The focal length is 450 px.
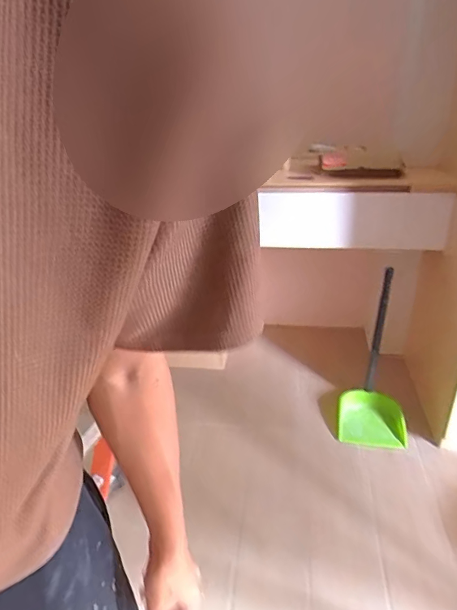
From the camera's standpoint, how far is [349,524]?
125.9 cm

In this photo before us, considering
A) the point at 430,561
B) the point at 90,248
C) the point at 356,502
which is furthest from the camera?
the point at 356,502

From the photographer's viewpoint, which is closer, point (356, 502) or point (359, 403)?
point (356, 502)

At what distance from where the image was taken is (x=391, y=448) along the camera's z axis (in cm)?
150.8

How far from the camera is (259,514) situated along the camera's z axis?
4.487 ft

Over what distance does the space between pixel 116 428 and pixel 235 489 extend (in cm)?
121.3

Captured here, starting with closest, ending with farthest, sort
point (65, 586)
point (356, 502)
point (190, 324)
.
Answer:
point (190, 324) < point (65, 586) < point (356, 502)

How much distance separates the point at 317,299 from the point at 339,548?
0.855 meters

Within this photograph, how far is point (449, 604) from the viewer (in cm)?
106.8

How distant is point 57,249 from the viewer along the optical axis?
19.3cm

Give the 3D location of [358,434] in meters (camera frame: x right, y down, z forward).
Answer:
(0.462, 0.460, 1.588)

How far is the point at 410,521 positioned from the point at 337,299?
2.468 feet

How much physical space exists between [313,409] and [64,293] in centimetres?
159.7

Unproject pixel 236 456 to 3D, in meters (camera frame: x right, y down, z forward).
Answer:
(0.030, 0.547, 1.613)

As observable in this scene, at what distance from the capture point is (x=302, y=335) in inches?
79.63

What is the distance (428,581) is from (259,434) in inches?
27.52

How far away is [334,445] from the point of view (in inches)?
60.09

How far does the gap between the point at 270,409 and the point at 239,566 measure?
2.004 ft

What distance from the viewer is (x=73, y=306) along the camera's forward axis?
0.207m

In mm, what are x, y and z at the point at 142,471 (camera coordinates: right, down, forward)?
(-81, 157, 422)

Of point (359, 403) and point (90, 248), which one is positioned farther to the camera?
point (359, 403)

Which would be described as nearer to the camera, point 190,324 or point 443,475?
point 190,324

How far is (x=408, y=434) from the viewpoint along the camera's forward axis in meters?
1.520
